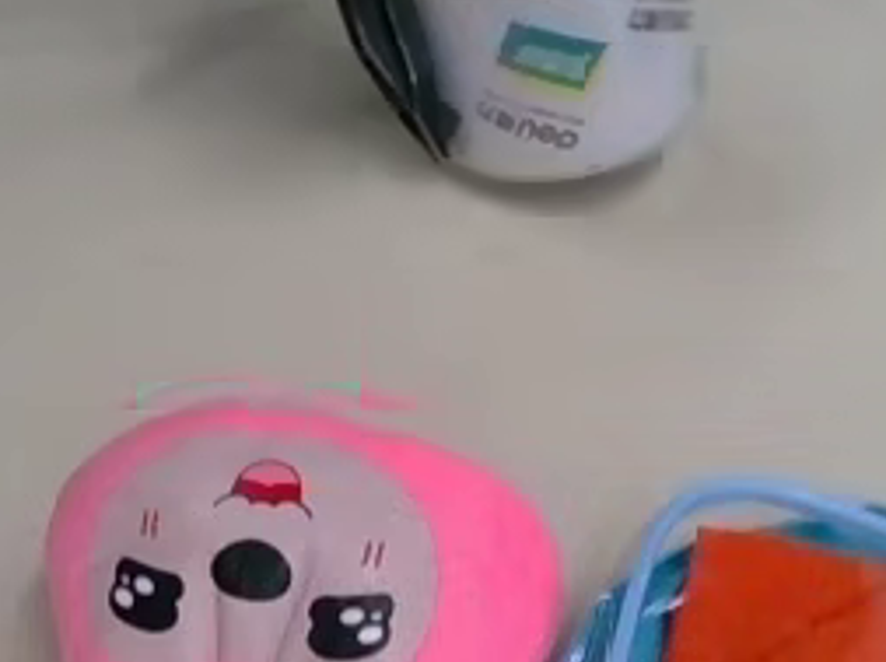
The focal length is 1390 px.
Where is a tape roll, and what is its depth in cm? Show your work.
Pixel: (565, 54)
Edge pixels: (428, 42), (696, 13)
Size in pixels = sqrt((696 - 428)^2 + (42 - 13)^2) = 270 px
Actual size ≈ 7.4 cm
Depth = focal length * actual size / size in pixels = 1390 * 7.4 / 270 = 38.1 cm
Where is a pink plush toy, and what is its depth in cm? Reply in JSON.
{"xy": [302, 604], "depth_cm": 23.4}
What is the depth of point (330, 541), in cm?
23.8
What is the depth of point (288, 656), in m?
0.23
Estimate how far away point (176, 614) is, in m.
0.23
